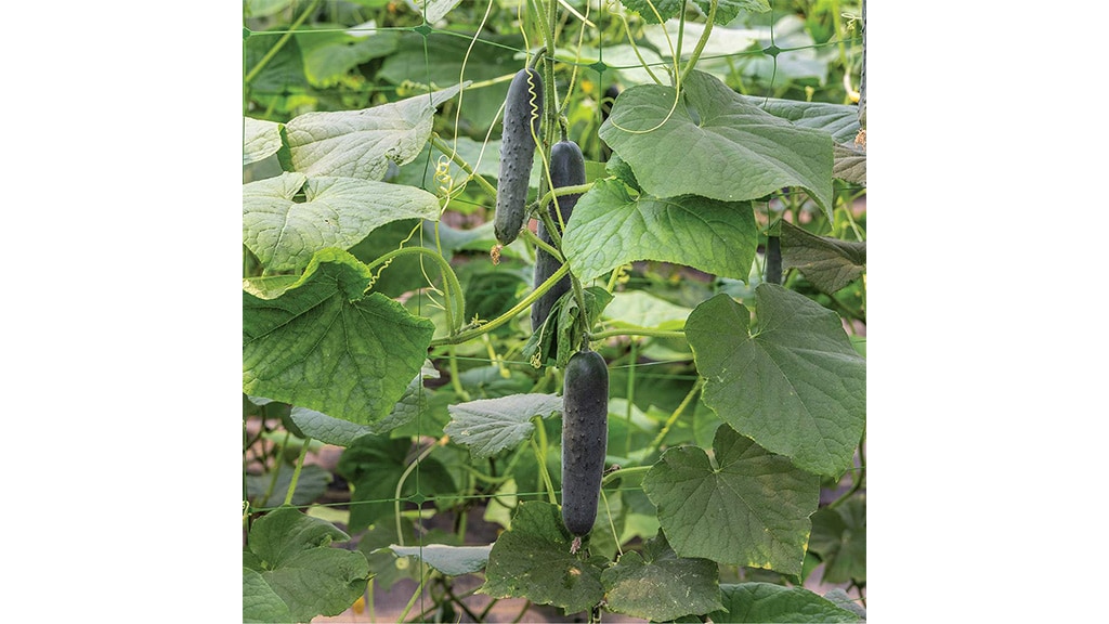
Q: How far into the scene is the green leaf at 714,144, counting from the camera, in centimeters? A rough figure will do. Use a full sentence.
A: In camera coordinates, the green leaf at 714,144 has a depth of 129cm.
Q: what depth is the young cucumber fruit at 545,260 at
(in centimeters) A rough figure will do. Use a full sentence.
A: The young cucumber fruit at 545,260 appears at a camera distance of 141cm.
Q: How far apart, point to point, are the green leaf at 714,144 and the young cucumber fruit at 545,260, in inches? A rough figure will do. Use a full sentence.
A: The distance from the green leaf at 714,144 to the young cucumber fruit at 545,260 is 8in.
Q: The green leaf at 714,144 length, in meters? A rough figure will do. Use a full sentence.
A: The estimate for the length of the green leaf at 714,144 is 0.18m.
